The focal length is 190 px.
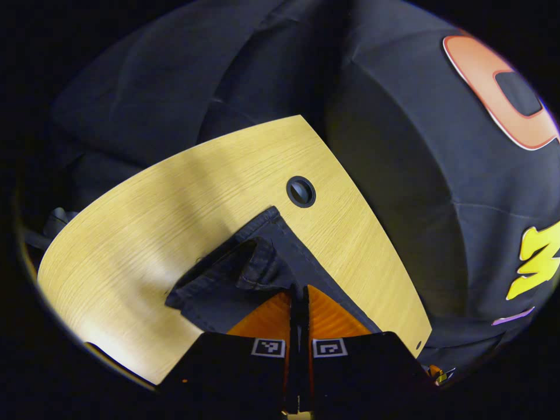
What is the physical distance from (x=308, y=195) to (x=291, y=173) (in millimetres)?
49

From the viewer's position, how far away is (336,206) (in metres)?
0.324

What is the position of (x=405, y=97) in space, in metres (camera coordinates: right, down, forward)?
(0.186, -0.206, 0.190)

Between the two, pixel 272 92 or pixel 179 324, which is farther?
pixel 272 92

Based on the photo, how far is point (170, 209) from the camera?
18.3 centimetres

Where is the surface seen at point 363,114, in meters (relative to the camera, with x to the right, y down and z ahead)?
(0.138, -0.193, 0.262)

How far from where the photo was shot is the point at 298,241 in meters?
0.247

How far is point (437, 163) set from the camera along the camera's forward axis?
22.2cm

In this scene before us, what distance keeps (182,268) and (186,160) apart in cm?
14.7

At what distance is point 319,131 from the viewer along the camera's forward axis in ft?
1.174

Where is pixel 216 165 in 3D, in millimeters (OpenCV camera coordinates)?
(-85, -66, 231)

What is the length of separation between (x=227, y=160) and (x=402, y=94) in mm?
294

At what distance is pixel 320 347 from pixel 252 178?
0.234m

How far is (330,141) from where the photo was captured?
358 millimetres

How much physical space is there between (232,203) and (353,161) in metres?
0.264

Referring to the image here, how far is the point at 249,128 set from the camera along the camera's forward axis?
0.286 metres

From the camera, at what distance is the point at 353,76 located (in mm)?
217

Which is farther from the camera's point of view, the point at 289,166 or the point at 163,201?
the point at 289,166

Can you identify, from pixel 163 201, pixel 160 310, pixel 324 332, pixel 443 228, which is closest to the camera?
pixel 324 332

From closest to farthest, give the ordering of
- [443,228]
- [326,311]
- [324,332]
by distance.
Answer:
[324,332] → [326,311] → [443,228]

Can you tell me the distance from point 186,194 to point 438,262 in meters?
0.547

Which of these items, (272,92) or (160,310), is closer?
(160,310)

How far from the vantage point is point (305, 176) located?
30.9 centimetres
